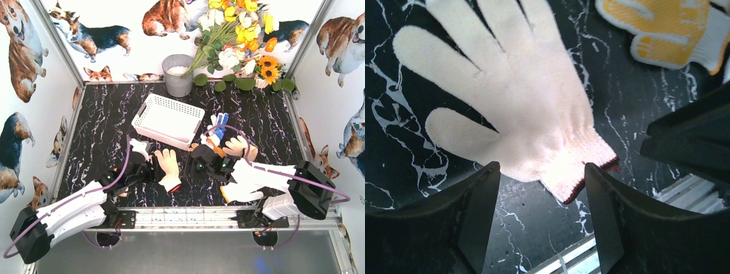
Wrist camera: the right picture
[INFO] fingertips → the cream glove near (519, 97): 7.3 cm
